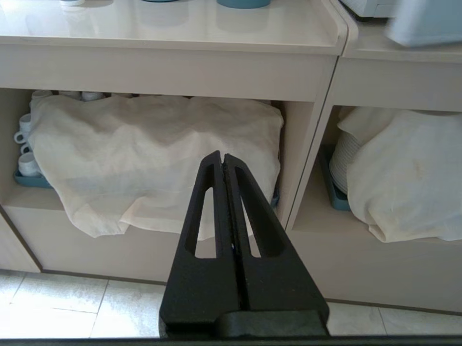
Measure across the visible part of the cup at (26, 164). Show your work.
Actual size ≈ 7.1 cm
Endpoints: (22, 154), (32, 176)
Apparent size = sqrt((32 - 22)^2 + (176 - 154)^2) = 24 px
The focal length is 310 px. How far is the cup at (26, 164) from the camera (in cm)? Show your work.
Distance = focal length * actual size / apparent size = 310 * 7.1 / 24 = 91.7 cm
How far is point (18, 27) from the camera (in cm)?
58.2
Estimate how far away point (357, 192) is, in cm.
81.6
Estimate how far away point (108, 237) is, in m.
0.960
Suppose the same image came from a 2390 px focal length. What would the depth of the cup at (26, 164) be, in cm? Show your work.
Distance = focal length * actual size / apparent size = 2390 * 7.1 / 24 = 707.0 cm
